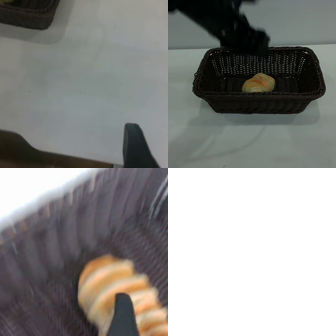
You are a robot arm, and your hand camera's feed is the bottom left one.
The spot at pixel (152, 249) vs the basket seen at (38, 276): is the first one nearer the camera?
no
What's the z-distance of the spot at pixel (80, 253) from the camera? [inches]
about 11.3 in
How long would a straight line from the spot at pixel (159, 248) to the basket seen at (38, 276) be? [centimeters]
about 15.1 cm
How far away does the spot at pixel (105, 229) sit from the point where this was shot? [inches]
about 11.4 in
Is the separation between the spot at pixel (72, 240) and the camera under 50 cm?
yes
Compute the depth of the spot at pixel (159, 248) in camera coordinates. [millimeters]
about 304 mm
